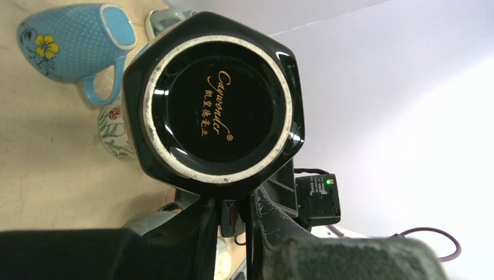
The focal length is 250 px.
Q: Cutting away the image from the bottom up, is the yellow flower at (46, 49) gone before the black mug at (211, 93)?
A: No.
Q: If the black mug at (211, 93) tows the yellow flower at (46, 49) behind it, which way is the pair heading in the image, right or left?
A: Right.
Q: If this photo were flipped left-to-right, would the black mug at (211, 93) be to the right or left of the yellow flower at (46, 49)?
A: Left.
